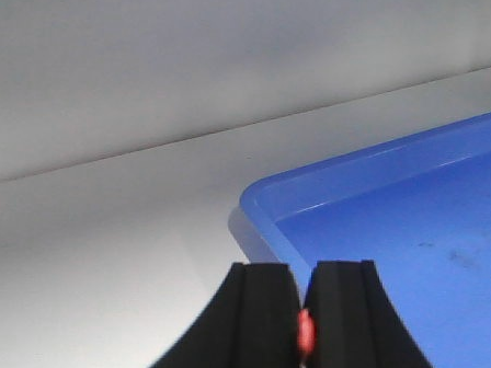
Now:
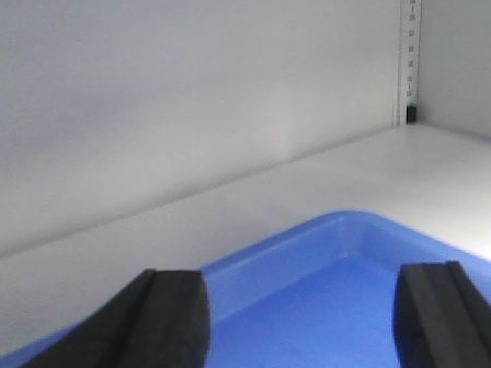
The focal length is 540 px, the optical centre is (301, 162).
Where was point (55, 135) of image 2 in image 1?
[296, 35]
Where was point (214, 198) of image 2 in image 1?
[405, 96]
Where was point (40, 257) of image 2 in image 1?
[282, 126]
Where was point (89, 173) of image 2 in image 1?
[315, 67]
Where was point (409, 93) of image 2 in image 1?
out of view
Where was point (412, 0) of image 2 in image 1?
out of view
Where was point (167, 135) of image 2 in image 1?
[373, 41]
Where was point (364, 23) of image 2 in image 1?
out of view
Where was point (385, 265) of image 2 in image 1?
out of view
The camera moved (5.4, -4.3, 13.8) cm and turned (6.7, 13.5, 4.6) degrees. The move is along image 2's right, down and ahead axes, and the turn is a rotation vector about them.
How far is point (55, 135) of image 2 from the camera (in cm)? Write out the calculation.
In image 1: (296, 35)
Lens distortion: small
With the camera's turn undone = (296, 35) rotated by (-6.7, -13.5, -4.6) degrees = (160, 103)
Parallax in x = 160 - 55 = 105 px
Pixels from centre = 160 - 301 = -141 px
Depth = (focal length × move right - pixels from centre × move ahead) / parallax = (540 × 5.4 - (-141) × 13.8) / 105 = (2916 - (-1945.8)) / 105 = 4861.8 / 105 = 46.3 cm
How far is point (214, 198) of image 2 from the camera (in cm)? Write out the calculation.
In image 1: (405, 96)
Lens distortion: small
With the camera's turn undone = (405, 96) rotated by (-6.7, -13.5, -4.6) degrees = (273, 157)
Parallax in x = 273 - 214 = 59 px
Pixels from centre = 273 - 301 = -28 px
Depth = (focal length × move right - pixels from centre × move ahead) / parallax = (540 × 5.4 - (-28) × 13.8) / 59 = (2916 - (-386.4)) / 59 = 3302.4 / 59 = 56.0 cm
